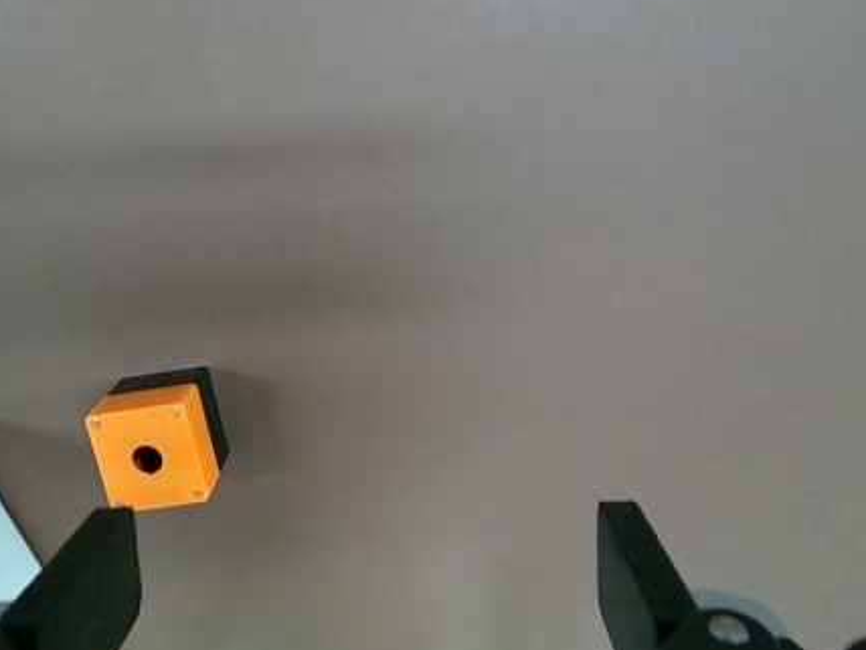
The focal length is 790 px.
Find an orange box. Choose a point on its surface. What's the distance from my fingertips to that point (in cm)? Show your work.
Where the fingertips would meet: pixel (367, 515), depth ~ 16.4 cm
Orange box: pixel (156, 430), depth ~ 53.8 cm
Forward = object depth - fingertip depth = 53.8 - 16.4 = 37.4 cm
Right of the fingertips ~ -17.0 cm
Down from the fingertips ~ 7.8 cm
Straight-line distance = sqrt(forward**2 + right**2 + down**2) = sqrt(37.4**2 + (-17.0)**2 + 7.8**2) = 41.8 cm
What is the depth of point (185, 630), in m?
0.652
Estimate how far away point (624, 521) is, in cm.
13.8
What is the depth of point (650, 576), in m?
0.119
